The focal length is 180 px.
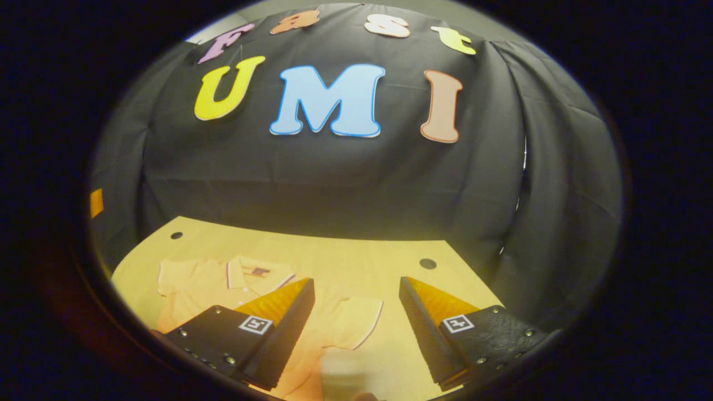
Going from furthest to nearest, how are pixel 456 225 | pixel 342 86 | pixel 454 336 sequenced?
pixel 456 225 > pixel 342 86 > pixel 454 336

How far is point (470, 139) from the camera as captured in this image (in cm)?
41.0

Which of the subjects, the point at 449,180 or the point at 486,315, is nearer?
the point at 486,315

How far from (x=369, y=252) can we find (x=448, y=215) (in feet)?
0.953

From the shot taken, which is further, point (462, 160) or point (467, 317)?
point (462, 160)

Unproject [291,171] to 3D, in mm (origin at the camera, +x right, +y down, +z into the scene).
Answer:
(-172, -126, 453)

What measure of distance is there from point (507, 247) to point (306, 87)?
2.805 feet

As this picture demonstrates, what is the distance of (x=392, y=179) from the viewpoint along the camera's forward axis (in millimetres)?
486

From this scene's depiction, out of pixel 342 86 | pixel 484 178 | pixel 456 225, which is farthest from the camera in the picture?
pixel 456 225

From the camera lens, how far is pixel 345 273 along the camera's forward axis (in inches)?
16.90

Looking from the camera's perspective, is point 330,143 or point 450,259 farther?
point 450,259

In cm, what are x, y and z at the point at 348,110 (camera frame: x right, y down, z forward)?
(-1.7, -28.8, 38.1)

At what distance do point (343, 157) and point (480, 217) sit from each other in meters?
0.487

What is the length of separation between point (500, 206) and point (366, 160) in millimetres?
482

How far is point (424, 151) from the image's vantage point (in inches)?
17.47

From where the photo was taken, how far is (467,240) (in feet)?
1.809

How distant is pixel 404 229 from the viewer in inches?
22.39

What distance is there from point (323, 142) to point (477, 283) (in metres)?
0.595

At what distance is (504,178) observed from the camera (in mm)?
424

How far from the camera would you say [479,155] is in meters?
0.420

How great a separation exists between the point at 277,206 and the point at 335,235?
0.680 feet

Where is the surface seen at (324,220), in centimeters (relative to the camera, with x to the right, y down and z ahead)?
(-9.4, 2.4, 53.7)

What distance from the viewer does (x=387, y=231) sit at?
1.867ft
